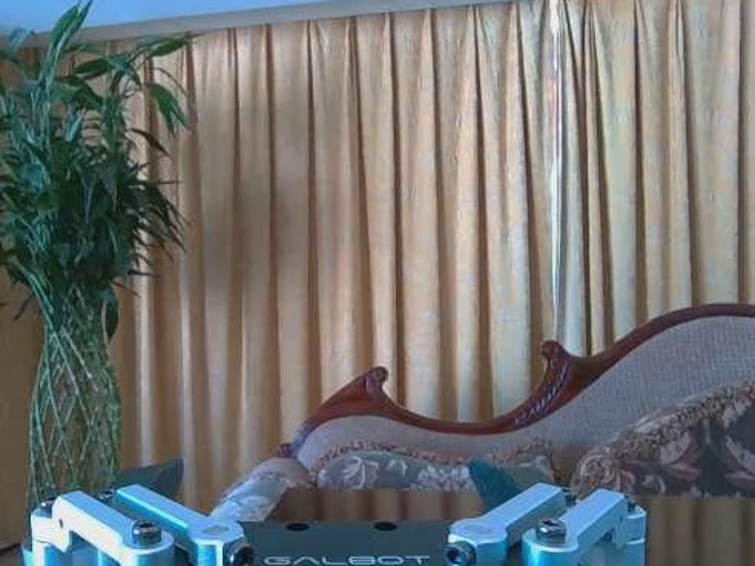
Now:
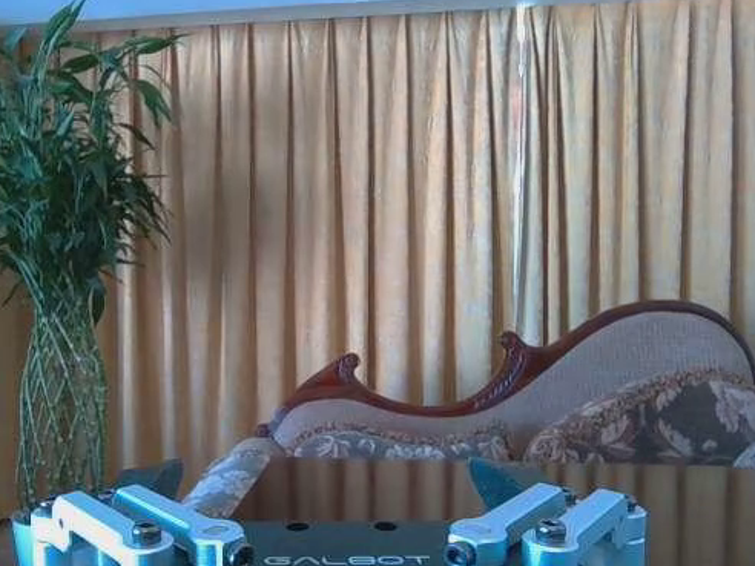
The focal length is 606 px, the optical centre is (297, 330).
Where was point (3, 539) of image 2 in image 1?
[16, 563]
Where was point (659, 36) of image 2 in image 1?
[706, 20]
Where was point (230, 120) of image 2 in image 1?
[249, 125]
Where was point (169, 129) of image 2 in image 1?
[185, 135]
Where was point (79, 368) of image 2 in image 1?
[91, 386]
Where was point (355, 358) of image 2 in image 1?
[383, 371]
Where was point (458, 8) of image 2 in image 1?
[486, 0]
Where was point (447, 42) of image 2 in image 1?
[475, 36]
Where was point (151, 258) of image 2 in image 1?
[167, 269]
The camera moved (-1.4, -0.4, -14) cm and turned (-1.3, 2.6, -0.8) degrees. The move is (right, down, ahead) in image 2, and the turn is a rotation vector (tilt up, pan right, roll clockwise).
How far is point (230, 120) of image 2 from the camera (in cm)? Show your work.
In image 1: (249, 125)
Lens distortion: small
Without the rotation = (249, 125) rotated by (1.3, -2.6, 0.8) degrees = (224, 108)
Parallax in y = 108 - 120 = -12 px
Pixels from centre = 108 - 330 = -222 px
Depth = (focal length × move down - pixels from centre × move ahead) / parallax = (606 × (-0.4) - (-222) × (-14)) / (-12) = (-242.4 - 3108) / (-12) = -3350.4 / (-12) = 279.2 cm
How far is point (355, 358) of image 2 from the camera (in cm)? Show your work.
In image 1: (383, 371)
Lens distortion: small
Without the rotation = (383, 371) rotated by (1.3, -2.6, 0.8) degrees = (355, 358)
Parallax in x = 355 - 355 = 0 px, too small to triangulate
Estimated depth ≈ 218.9 cm
